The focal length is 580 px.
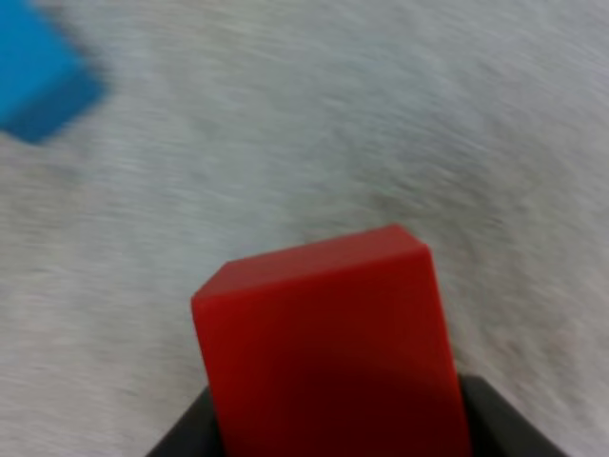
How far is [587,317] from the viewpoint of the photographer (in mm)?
219

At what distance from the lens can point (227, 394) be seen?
8.7 cm

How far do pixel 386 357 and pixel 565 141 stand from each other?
0.164 metres

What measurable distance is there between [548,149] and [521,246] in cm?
3.7

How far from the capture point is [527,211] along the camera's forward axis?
0.212 metres

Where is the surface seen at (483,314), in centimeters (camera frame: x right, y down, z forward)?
(6.3, 2.8, 21.4)

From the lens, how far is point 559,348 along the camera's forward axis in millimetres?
219

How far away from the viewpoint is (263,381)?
0.087m

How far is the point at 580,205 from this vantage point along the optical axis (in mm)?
214

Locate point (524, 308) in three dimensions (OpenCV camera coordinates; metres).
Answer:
(0.079, 0.027, 0.216)

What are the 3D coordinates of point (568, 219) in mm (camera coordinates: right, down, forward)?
(94, -7, 214)

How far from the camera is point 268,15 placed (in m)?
0.208

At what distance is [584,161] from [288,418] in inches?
6.82

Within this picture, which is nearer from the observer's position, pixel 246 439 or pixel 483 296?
pixel 246 439

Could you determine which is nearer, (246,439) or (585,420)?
(246,439)

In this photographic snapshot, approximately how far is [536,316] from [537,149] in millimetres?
62

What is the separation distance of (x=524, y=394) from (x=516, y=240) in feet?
0.192

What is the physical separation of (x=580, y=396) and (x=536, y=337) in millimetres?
29

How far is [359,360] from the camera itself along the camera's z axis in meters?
0.084

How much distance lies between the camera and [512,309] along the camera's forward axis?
0.215 metres

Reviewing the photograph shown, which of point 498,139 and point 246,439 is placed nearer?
point 246,439
